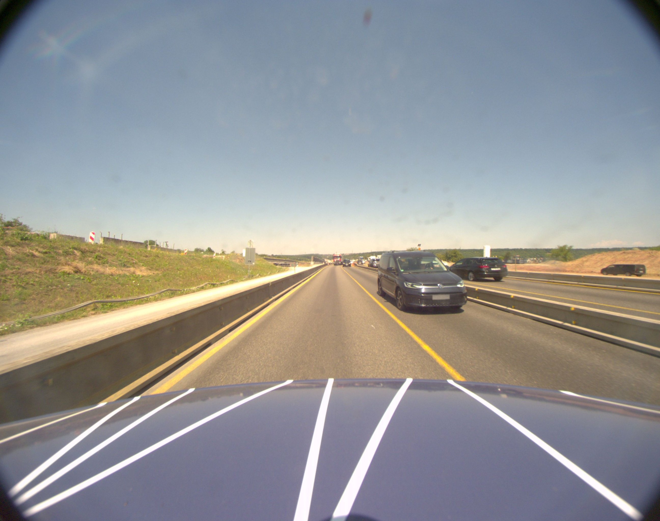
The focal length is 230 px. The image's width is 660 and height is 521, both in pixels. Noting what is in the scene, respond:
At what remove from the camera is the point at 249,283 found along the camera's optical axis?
61.4 feet

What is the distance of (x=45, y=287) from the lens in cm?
1042

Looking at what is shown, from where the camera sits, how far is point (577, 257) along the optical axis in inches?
2153

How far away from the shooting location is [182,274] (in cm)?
2026

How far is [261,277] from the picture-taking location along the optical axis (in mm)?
26436

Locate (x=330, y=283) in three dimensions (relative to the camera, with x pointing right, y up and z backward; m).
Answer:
(-0.02, -1.45, -16.15)

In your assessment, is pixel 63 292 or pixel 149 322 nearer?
pixel 149 322

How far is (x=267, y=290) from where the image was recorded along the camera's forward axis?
28.3ft

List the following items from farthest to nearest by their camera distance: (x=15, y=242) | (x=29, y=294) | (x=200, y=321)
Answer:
1. (x=15, y=242)
2. (x=29, y=294)
3. (x=200, y=321)

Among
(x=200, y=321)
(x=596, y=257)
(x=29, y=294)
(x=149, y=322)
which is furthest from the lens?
(x=596, y=257)

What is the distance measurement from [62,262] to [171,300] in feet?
22.6

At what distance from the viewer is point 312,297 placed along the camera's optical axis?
10630mm

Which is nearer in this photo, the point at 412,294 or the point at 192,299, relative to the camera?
the point at 412,294

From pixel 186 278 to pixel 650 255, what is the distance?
2928 inches

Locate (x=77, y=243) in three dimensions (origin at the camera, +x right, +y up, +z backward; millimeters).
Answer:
(-16129, 1226, -14713)

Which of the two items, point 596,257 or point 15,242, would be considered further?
point 596,257

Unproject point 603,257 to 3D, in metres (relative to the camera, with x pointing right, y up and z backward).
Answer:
(58.13, 1.20, -49.58)

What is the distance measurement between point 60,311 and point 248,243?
18.8 metres

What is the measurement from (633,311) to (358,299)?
26.0 ft

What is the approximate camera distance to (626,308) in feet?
22.1

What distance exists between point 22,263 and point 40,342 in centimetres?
1015

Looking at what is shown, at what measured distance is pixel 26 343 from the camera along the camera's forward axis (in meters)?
5.39

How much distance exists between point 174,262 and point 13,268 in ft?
39.5
